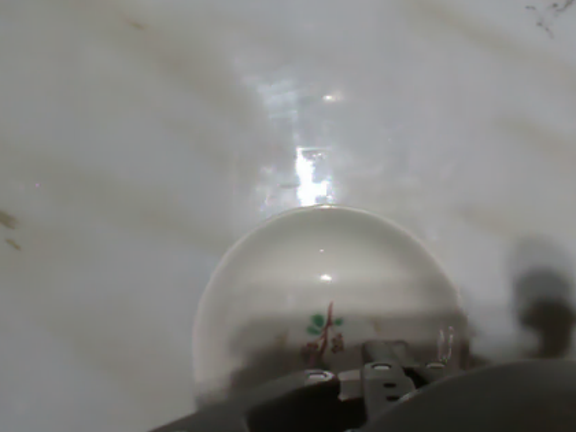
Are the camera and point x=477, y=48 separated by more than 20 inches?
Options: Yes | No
No
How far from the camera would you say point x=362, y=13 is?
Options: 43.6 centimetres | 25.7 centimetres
25.7 centimetres
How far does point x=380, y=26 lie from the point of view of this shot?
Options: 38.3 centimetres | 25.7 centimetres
25.7 centimetres
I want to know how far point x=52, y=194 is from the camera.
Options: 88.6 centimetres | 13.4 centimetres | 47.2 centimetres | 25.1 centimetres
25.1 centimetres
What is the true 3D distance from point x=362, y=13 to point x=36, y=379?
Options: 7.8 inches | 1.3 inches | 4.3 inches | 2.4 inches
7.8 inches
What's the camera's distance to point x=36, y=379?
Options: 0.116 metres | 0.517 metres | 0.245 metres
0.245 metres
